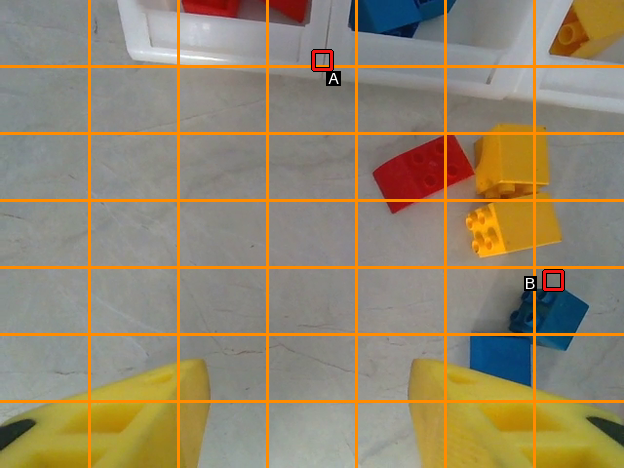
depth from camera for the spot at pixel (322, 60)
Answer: 23.3 cm.
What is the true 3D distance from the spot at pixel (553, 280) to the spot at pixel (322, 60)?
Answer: 21.2 cm.
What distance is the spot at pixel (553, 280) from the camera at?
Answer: 25.9 cm.
